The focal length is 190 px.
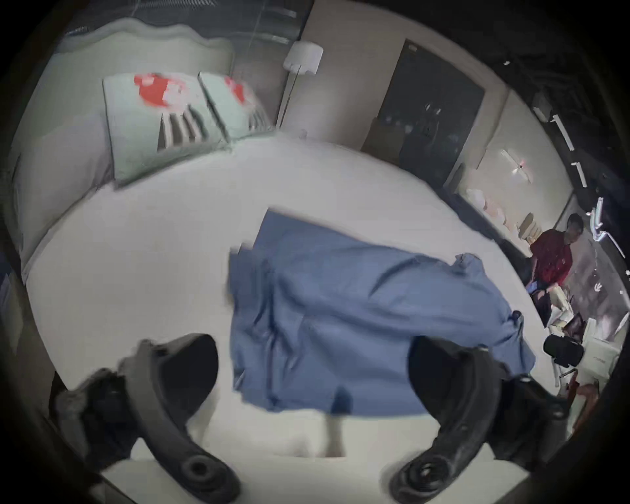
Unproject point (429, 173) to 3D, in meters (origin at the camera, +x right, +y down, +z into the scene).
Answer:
(1.816, -1.255, 2.438)

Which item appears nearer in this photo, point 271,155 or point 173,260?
point 173,260

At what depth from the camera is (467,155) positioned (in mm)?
2053

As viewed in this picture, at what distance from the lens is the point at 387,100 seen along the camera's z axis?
188.2 cm

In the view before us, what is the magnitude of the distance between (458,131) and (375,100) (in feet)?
4.478

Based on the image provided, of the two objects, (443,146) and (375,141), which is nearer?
(375,141)

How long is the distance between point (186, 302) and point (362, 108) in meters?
2.844

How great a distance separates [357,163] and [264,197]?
2.211ft

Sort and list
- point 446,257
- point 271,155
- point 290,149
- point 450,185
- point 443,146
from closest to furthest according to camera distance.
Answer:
point 446,257 < point 271,155 < point 290,149 < point 443,146 < point 450,185

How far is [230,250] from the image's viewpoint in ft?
0.759

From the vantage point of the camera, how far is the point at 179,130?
33.6 cm

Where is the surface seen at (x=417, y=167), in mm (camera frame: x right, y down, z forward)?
(1588, -1316, 2422)

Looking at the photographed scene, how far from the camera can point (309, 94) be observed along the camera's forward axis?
1.944 metres

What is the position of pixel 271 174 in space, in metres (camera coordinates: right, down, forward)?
(-0.115, -0.205, 0.453)

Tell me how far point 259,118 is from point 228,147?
1.268 ft

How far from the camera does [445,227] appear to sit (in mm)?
540

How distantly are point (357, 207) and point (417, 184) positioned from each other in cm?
78.4

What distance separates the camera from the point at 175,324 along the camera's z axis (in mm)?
143

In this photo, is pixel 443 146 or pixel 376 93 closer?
pixel 376 93

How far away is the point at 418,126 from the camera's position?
6.640 ft

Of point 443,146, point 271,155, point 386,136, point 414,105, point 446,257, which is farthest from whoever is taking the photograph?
point 443,146

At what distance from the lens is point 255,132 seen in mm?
748

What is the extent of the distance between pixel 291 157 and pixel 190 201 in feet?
1.462
